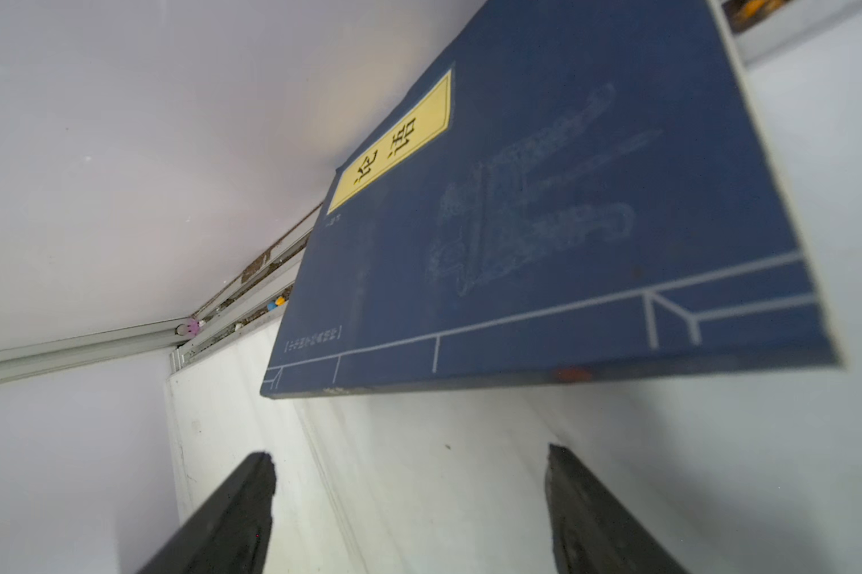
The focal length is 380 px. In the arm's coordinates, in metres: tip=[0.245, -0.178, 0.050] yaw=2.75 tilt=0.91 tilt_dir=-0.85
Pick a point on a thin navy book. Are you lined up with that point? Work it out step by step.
Thin navy book: at (545, 184)
Spot straight below the gripper: (505, 413)
Offset right in the image: about 0.020 m
Offset up in the image: about 0.065 m
Image right, in the arm's axes = (cos(yaw), sin(yaw)) = (cos(2.75), sin(2.75)) = (-0.924, 0.382)
Image up, in the arm's axes = (-sin(yaw), cos(yaw)) = (-0.382, -0.924)
Move = offset right * image right + offset up * image up = 0.020 * (-0.924, 0.382) + 0.065 * (-0.382, -0.924) = (-0.043, -0.052) m
Goal = tip + move = (0.245, -0.178) + (-0.043, -0.052) = (0.202, -0.230) m
Distance to move = sqrt((-0.043)^2 + (-0.052)^2) = 0.067 m
Lined up (within 0.02 m)? 0.067 >= 0.02, so no
